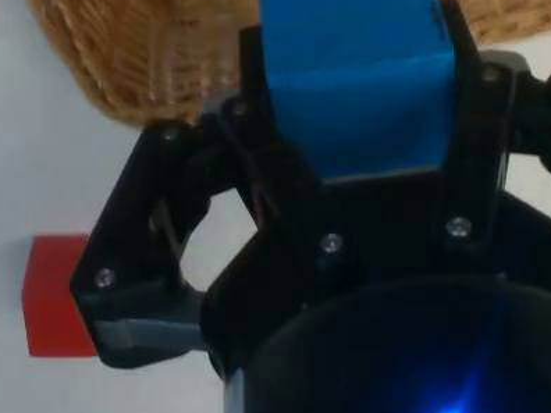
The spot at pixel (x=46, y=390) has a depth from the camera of 56.4 centimetres.
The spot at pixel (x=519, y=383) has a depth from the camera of 11.0 centimetres.
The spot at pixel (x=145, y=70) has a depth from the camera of 37.4 centimetres.
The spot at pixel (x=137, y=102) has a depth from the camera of 36.5 centimetres.
